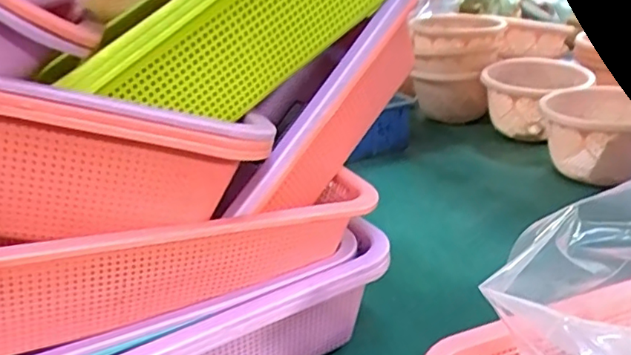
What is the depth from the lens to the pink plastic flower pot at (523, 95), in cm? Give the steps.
Opposite edges: (480, 79), (595, 79)
True span across the view ≈ 16.5 cm
Span in pixels = 595 − 480 = 115 px
Focal length ≈ 580 px
Depth = focal length × true span ÷ span in pixels = 580 × 16.5 ÷ 115 = 83.2 cm
